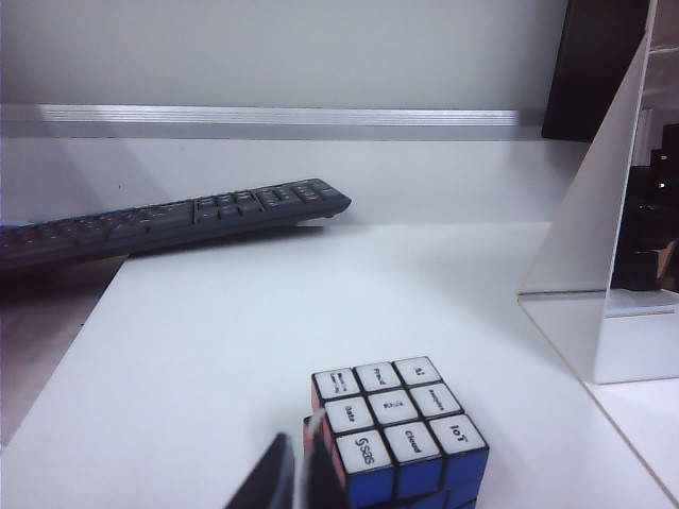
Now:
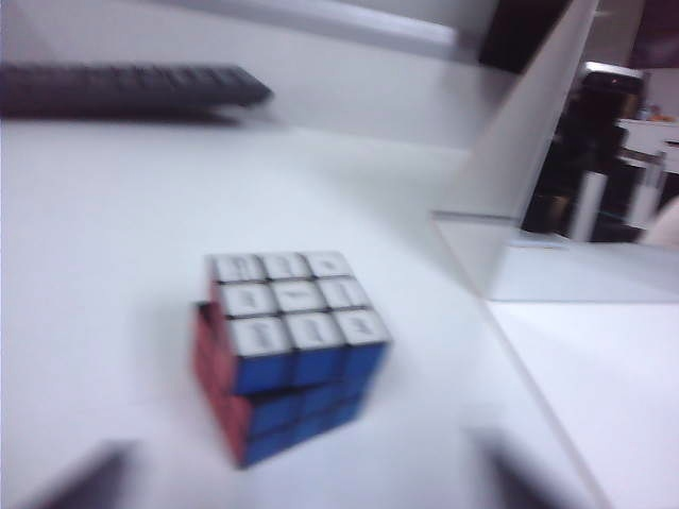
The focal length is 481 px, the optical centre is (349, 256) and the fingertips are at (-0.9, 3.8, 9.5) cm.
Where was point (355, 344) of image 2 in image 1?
[452, 454]
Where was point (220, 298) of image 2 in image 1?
[325, 414]
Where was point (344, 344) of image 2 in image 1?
[442, 454]
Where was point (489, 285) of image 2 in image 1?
[589, 367]
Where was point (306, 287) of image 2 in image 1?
[400, 396]
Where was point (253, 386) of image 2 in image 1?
[361, 500]
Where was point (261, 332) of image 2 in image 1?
[363, 447]
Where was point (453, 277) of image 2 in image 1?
[549, 362]
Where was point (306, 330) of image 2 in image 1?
[404, 442]
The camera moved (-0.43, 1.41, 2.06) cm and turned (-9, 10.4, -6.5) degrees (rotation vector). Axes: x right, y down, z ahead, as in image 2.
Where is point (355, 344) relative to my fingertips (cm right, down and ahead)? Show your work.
Same point in image 1: (452, 454)
Lens distortion: small, but there's too little parallax to triangulate reliably
Depth by eye: about 16.8 cm
Right of the camera = (x - centre x) * depth / focal length = (355 - 349) * 16.8 / 481 = 0.2 cm
Down from the camera = (y - centre y) * depth / focal length = (344 - 256) * 16.8 / 481 = 3.1 cm
From the fingertips = (right, down, depth) - fingertips = (0.2, 3.1, 16.8) - (-0.9, 3.8, 9.5) = (1.1, -0.7, 7.3) cm
Between the fingers? no
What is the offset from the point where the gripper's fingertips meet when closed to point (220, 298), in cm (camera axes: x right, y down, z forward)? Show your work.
Same point in image 1: (325, 414)
Lens distortion: small
Corrected for the turn = (325, 414) rotated by (9, -10.4, 6.5) degrees = (225, 328)
Parallax in y = 328 - 298 = 30 px
Pixels from centre = 328 - 256 = 72 px
Depth = (focal length * move down - pixels from centre * move ahead) / parallax = (481 * 1.41 - 72 * 2.06) / 30 = (678.21 - 148.32) / 30 = 529.89 / 30 = 17.7 cm
Right of the camera = (x - centre x) * depth / focal length = (220 - 349) * 17.7 / 481 = -4.7 cm
Down from the camera = (y - centre y) * depth / focal length = (298 - 256) * 17.7 / 481 = 1.5 cm
From the fingertips = (right, down, depth) - fingertips = (-4.7, 1.5, 17.7) - (-0.9, 3.8, 9.5) = (-3.8, -2.3, 8.2) cm
Between the fingers? no
